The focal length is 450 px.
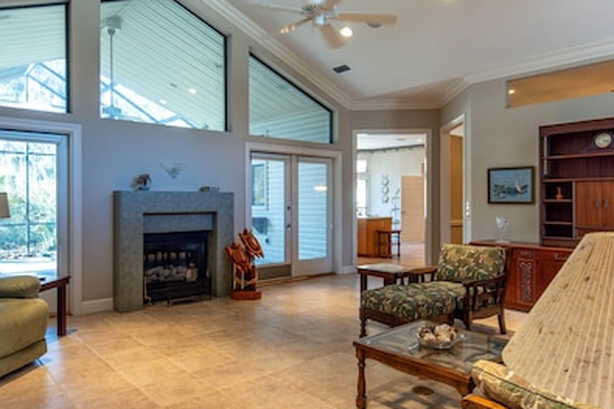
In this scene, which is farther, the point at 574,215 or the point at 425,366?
the point at 574,215

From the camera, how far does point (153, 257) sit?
5.69 metres

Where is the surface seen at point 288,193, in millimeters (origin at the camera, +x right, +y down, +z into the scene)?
(-319, -180, 7286)

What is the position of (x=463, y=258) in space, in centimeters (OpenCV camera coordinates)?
(154, 54, 449)

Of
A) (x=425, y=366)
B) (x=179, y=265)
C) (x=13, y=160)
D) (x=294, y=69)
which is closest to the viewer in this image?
(x=425, y=366)

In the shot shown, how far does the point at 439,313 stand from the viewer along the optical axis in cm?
373

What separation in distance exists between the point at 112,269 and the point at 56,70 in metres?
2.40

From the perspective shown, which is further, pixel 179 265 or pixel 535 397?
pixel 179 265

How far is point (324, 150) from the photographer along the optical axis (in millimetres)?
7635

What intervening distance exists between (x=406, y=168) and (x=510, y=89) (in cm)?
725

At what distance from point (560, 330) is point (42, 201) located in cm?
531

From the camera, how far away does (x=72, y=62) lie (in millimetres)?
4972

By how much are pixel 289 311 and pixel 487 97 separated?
12.9ft

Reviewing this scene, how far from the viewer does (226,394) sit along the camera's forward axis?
3.02m

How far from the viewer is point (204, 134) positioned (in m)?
6.11

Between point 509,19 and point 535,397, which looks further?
point 509,19

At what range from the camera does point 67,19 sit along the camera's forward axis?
501 centimetres

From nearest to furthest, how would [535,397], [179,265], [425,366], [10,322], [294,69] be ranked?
[535,397] < [425,366] < [10,322] < [179,265] < [294,69]

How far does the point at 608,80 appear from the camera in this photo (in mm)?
5591

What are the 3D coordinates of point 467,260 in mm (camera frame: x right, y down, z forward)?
(1559, 547, 4465)

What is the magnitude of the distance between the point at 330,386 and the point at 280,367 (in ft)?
1.65

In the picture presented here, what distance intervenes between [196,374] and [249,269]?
2.72 metres

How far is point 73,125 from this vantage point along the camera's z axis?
195 inches
